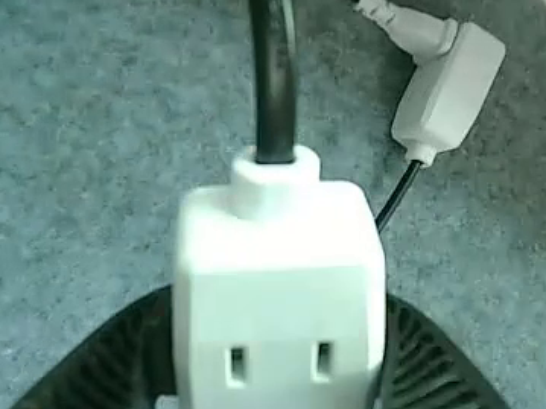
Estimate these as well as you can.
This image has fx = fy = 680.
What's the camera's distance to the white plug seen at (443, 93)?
Roughly 24.9 centimetres.

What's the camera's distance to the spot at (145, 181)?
Roughly 23.3 centimetres.

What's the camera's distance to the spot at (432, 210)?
Roughly 27.7 centimetres.

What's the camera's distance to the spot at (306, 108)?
Roughly 25.8 centimetres.

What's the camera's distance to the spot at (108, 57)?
Roughly 23.1 centimetres.

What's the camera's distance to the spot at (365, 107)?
Roughly 26.9 centimetres.

